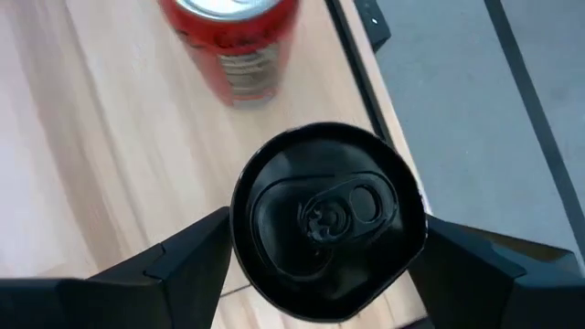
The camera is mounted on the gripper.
Relative to the camera, pixel (193, 202) sits at a depth of 23.2 cm.
The camera sees pixel (39, 126) at a depth of 26.8 cm.
The estimated depth of pixel (193, 249) from the camera is 7.1 cm.
